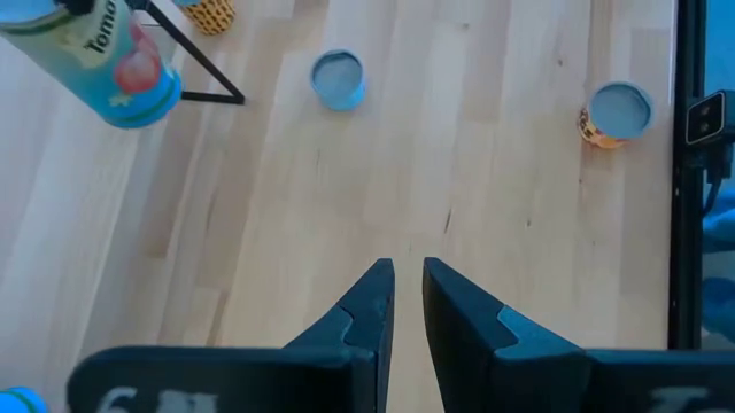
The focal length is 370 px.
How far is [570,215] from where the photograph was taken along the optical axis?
410mm

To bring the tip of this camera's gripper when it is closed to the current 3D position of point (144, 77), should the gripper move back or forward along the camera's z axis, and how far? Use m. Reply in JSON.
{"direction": "forward", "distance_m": 0.148}

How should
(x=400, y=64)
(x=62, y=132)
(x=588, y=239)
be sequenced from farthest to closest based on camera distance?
1. (x=400, y=64)
2. (x=588, y=239)
3. (x=62, y=132)

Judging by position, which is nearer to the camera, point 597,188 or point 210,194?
point 597,188

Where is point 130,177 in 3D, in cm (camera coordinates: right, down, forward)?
(-20.8, -2.8, 32.0)

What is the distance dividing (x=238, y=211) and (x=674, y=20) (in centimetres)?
57.3

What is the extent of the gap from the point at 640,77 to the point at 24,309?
25.99 inches

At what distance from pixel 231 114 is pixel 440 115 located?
0.27m

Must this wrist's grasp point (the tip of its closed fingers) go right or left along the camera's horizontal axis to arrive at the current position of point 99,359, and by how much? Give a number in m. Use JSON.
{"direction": "left", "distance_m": 0.036}

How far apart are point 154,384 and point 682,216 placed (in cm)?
50.4

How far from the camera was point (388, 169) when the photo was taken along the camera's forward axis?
17.54 inches

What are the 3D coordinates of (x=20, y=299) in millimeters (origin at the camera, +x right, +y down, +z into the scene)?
(-294, 76, 309)

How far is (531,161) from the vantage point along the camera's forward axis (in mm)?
427

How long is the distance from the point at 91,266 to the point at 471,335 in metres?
0.35

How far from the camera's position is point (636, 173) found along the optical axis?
41.0 cm

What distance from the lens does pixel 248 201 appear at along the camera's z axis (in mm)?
460

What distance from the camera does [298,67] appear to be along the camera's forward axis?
487 mm

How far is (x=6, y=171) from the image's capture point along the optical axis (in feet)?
1.09

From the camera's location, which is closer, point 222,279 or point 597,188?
point 597,188

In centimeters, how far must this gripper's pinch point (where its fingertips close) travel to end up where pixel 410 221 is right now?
32.3

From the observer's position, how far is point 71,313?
30.2cm

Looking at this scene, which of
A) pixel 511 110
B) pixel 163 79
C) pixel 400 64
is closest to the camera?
pixel 163 79

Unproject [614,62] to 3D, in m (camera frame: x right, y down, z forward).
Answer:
(0.290, -0.175, 0.436)

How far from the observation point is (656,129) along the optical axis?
0.42 metres

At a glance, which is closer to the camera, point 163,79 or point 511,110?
point 163,79

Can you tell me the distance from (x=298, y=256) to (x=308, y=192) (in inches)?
3.08

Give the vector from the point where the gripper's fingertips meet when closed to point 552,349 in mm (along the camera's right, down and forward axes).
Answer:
(18, 3, -52)
